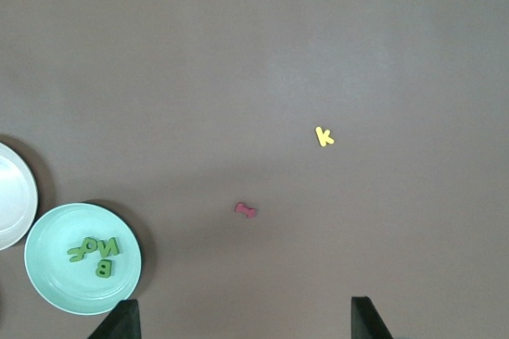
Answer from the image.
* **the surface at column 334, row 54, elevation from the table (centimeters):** 0.0
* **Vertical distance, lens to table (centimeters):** 60.0
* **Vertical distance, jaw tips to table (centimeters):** 44.6
